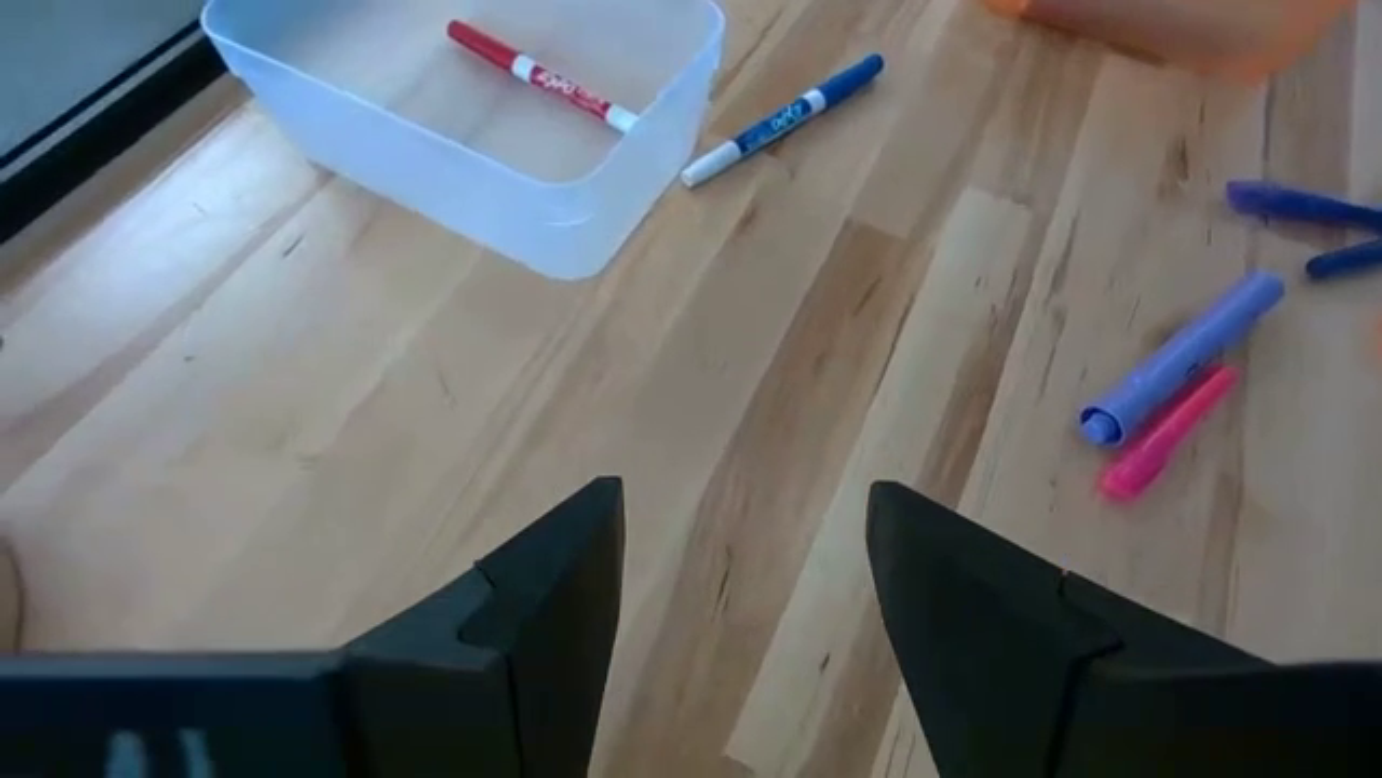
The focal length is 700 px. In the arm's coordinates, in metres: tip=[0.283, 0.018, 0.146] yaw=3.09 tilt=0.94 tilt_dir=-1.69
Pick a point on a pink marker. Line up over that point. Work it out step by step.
Pink marker: at (1134, 472)
Spot straight below the gripper: (692, 694)
Offset right in the picture: about 0.165 m
Offset up in the picture: about 0.077 m
Picture right, in the arm's axes = (cos(yaw), sin(yaw)) = (cos(3.09), sin(3.09)) = (-0.999, 0.052)
Picture up, in the arm's axes = (-sin(yaw), cos(yaw)) = (-0.052, -0.999)
Move = offset right * picture right + offset up * picture up = 0.165 * (-0.999, 0.052) + 0.077 * (-0.052, -0.999) = (-0.169, -0.068) m
Goal = tip + move = (0.283, 0.018) + (-0.169, -0.068) = (0.114, -0.050) m
Length of the move = sqrt((-0.169)^2 + (-0.068)^2) = 0.182 m
Lined up before the move (within 0.02 m)? 0.182 >= 0.02, so no
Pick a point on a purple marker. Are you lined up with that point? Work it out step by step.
Purple marker: at (1115, 413)
Spot straight below the gripper: (692, 694)
Offset right in the picture: about 0.160 m
Offset up in the picture: about 0.097 m
Picture right, in the arm's axes = (cos(yaw), sin(yaw)) = (cos(3.09), sin(3.09)) = (-0.999, 0.052)
Picture up, in the arm's axes = (-sin(yaw), cos(yaw)) = (-0.052, -0.999)
Move = offset right * picture right + offset up * picture up = 0.160 * (-0.999, 0.052) + 0.097 * (-0.052, -0.999) = (-0.165, -0.089) m
Goal = tip + move = (0.283, 0.018) + (-0.165, -0.089) = (0.118, -0.071) m
Length of the move = sqrt((-0.165)^2 + (-0.089)^2) = 0.187 m
Lined up (within 0.02 m)? 0.187 >= 0.02, so no
